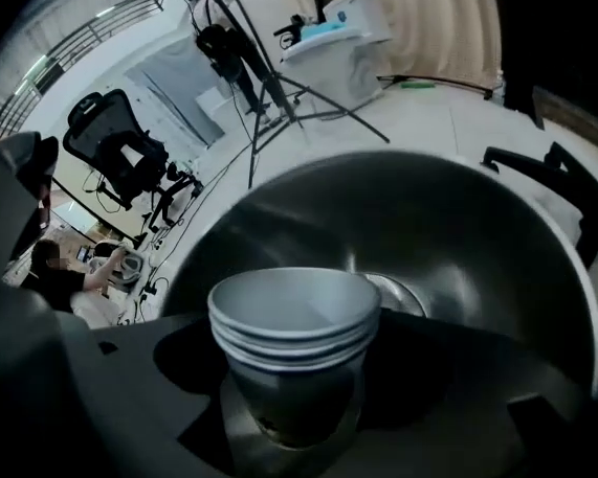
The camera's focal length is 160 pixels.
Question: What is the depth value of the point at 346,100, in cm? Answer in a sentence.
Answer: From where the picture was taken, the point at 346,100 is about 70.3 cm away.

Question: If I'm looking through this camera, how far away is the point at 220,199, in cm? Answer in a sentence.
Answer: Looking through the camera, the point at 220,199 is about 88.9 cm away.

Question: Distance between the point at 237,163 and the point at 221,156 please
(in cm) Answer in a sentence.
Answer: The direct distance between the point at 237,163 and the point at 221,156 works out to 59.5 cm.

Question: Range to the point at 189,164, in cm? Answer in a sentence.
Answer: Along the camera's viewing axis, the point at 189,164 is 214.6 cm out.

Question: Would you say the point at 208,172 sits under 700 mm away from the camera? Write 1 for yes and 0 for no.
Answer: 0

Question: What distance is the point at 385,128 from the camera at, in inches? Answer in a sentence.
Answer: In camera coordinates, the point at 385,128 has a depth of 22.0 in.

